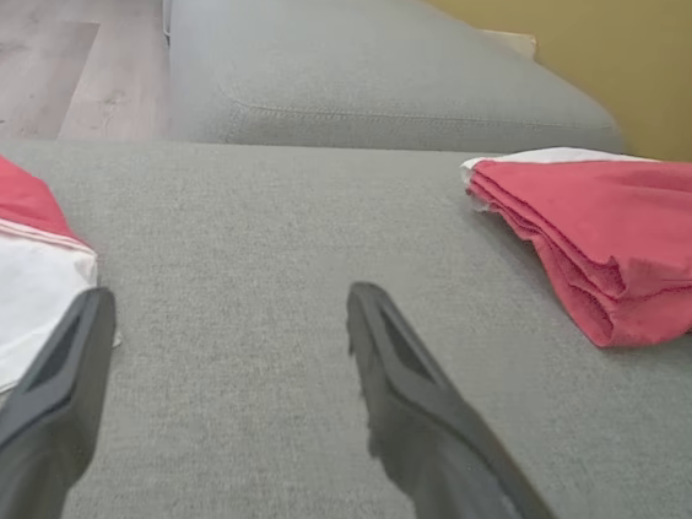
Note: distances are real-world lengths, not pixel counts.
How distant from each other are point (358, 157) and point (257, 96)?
272mm

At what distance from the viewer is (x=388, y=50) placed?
849 millimetres

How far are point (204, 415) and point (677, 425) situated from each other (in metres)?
0.204

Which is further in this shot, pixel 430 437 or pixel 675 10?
pixel 675 10

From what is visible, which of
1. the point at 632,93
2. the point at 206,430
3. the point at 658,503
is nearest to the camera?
the point at 206,430

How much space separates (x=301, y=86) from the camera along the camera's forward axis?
2.376ft

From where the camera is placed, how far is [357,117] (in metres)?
0.718

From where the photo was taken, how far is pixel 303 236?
1.165 feet

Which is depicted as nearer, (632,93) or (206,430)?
(206,430)

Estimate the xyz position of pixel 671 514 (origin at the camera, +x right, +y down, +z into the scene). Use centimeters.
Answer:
(12.1, 9.6, 24.9)

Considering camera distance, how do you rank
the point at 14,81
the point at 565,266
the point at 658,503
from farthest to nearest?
the point at 14,81, the point at 565,266, the point at 658,503

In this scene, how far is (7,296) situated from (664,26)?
892mm

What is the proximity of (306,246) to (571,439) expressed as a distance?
6.34 inches

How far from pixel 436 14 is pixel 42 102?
99.6 centimetres

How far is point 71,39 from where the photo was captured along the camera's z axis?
77.83 inches

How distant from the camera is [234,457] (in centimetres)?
22.3

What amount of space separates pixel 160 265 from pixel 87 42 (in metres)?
2.012

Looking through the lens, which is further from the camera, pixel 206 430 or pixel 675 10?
pixel 675 10

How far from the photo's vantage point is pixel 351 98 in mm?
731

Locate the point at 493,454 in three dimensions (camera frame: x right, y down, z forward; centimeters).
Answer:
(1.7, 2.3, 7.6)

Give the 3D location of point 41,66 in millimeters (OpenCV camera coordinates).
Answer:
(-921, -592, 1682)

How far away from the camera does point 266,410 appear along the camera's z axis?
0.243m

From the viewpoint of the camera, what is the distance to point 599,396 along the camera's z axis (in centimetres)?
29.0
